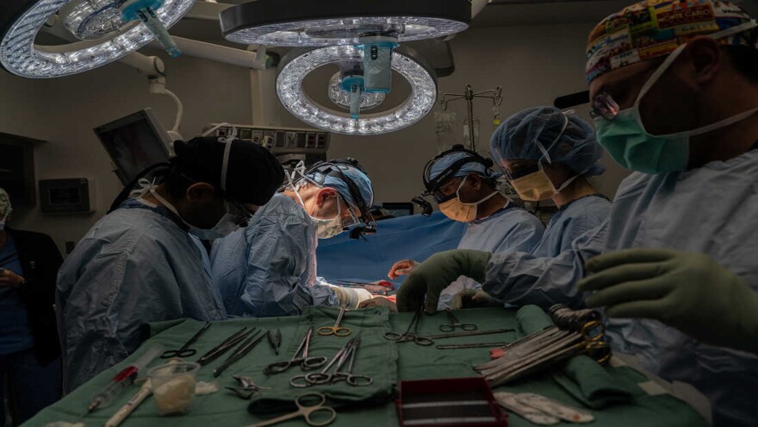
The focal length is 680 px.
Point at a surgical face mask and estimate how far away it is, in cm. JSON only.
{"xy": [211, 232], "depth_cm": 144.8}
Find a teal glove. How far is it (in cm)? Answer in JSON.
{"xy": [440, 277], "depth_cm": 127.6}
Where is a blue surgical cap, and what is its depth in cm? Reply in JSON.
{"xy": [549, 138], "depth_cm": 162.7}
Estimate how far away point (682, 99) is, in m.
0.990
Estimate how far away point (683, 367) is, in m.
0.914
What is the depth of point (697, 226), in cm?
95.1
